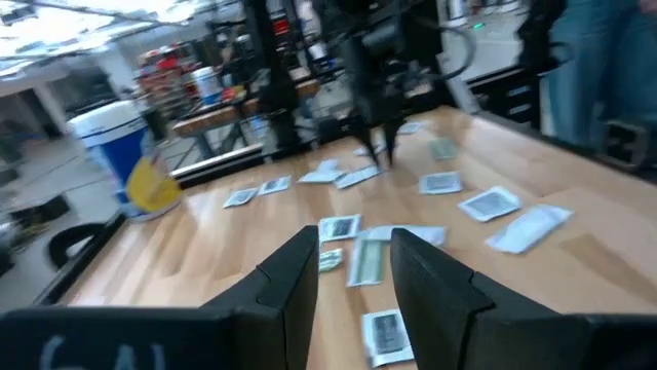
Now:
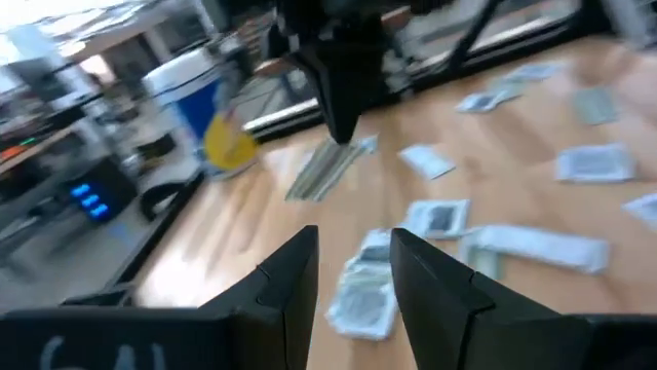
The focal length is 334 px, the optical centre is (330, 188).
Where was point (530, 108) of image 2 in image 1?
[403, 151]
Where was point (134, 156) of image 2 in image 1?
[11, 223]
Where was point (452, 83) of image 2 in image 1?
[348, 137]
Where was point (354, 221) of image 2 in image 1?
[274, 238]
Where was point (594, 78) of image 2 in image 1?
[444, 132]
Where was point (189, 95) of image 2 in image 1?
[115, 139]
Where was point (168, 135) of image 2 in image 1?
[59, 197]
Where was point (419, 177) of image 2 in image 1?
[327, 202]
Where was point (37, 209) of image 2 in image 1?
out of view
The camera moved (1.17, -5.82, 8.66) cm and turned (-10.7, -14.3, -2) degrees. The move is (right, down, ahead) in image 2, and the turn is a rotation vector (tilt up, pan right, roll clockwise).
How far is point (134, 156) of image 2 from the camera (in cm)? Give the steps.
Match in image 1: (11, 223)
Lens distortion: small
With the camera's turn undone = (11, 223) rotated by (10.7, 14.3, 2) degrees = (142, 152)
Shift in x = 142 - 134 = 8 px, too small to triangulate
Estimated depth ~ 397.4 cm
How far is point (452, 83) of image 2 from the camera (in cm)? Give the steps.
Match in image 1: (348, 137)
Lens distortion: small
With the camera's turn undone = (348, 137) rotated by (10.7, 14.3, 2) degrees = (441, 68)
Shift in y = 68 - 83 = -15 px
Pixels from centre = 68 - 188 = -120 px
Depth = (focal length * move down - pixels from centre * move ahead) / shift = (334 * (-5.82) - (-120) * 8.66) / (-15) = (-1943.88 - (-1039.2)) / (-15) = -904.68 / (-15) = 60.3 cm
